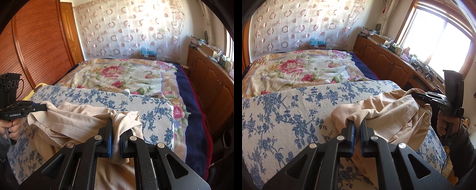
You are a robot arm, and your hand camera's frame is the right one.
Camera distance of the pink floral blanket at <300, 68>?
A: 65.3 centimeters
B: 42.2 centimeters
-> A: 65.3 centimeters
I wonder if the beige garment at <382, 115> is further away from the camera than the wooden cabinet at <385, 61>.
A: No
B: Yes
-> A: No
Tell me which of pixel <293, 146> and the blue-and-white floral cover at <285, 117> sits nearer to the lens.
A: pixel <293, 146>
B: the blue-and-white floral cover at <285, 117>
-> A: pixel <293, 146>
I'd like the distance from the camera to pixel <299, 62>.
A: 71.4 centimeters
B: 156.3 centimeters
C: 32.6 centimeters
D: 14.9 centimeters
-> A: 71.4 centimeters
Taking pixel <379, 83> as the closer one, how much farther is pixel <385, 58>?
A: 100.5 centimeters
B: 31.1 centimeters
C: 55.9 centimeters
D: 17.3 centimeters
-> A: 100.5 centimeters
